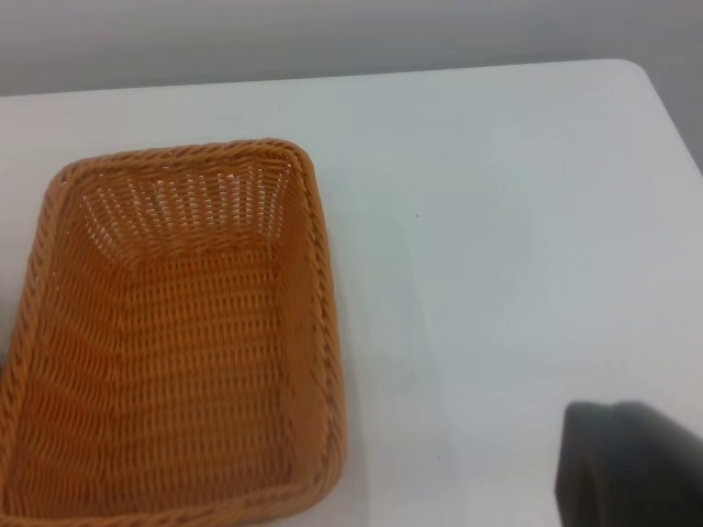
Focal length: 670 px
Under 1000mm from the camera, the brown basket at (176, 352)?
yes
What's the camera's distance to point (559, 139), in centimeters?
about 64.9cm
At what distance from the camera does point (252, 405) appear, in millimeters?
about 474mm
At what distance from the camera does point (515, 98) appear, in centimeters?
about 69.4cm
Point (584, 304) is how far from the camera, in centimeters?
about 52.5cm
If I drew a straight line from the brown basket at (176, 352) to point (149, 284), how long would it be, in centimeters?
about 7.2cm
